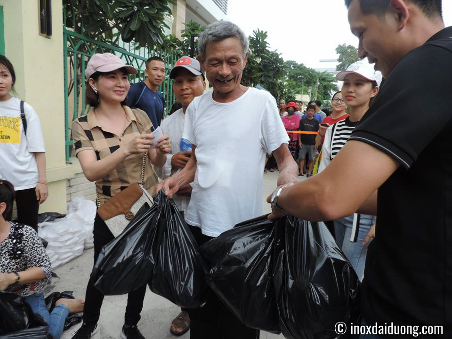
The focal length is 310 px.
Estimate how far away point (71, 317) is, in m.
2.324
